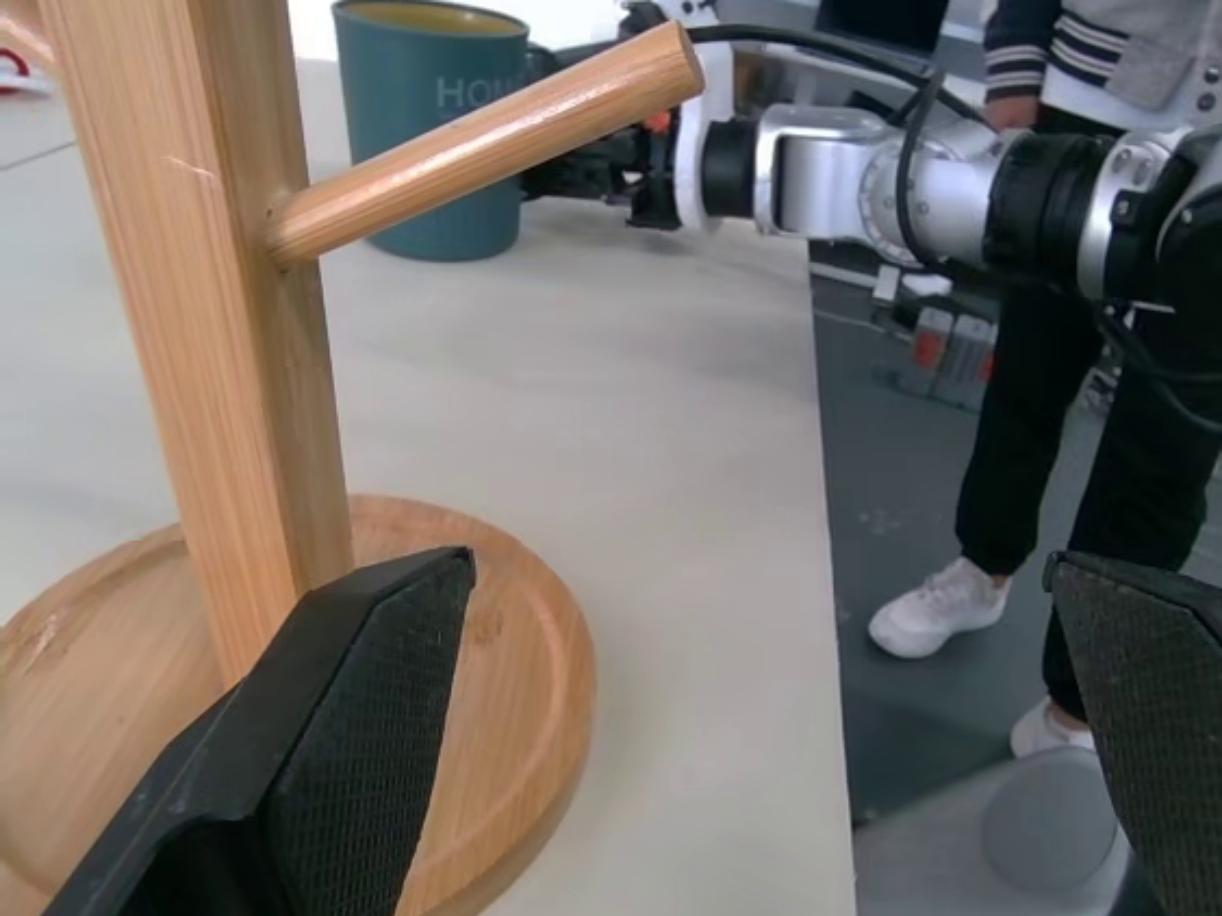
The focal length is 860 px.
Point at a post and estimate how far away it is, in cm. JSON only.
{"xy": [176, 72], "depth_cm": 10.3}
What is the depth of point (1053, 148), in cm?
32.5
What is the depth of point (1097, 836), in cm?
32.7
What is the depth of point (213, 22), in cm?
10.2
